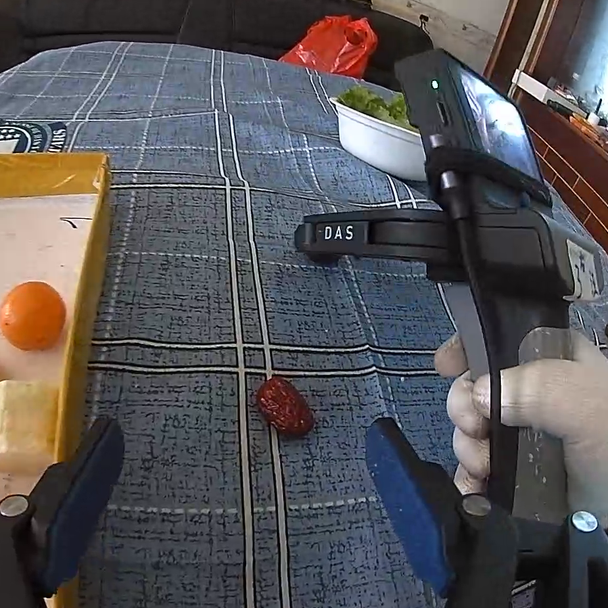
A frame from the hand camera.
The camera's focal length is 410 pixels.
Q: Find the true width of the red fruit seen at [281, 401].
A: 0.02 metres
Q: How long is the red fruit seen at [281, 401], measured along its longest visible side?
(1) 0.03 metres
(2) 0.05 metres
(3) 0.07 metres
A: (1)
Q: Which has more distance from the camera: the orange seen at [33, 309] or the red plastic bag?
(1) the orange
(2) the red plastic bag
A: (2)
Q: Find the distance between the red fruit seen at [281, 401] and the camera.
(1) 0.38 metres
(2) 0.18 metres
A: (2)
